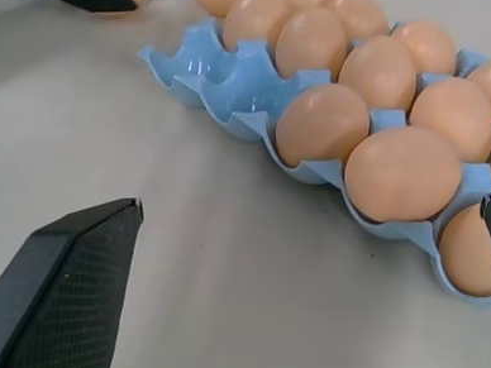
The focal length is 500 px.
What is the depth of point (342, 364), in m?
0.189
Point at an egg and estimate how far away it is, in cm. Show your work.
Location: (403, 172)
Edges: (344, 173), (459, 173)
Apparent span = 459 - 344 = 115 px
Physical span ≈ 4.7 cm
Depth = focal length × physical span / apparent span = 500 × 4.7 / 115 = 20.4 cm
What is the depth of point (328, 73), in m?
0.264
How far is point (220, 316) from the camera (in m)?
0.200
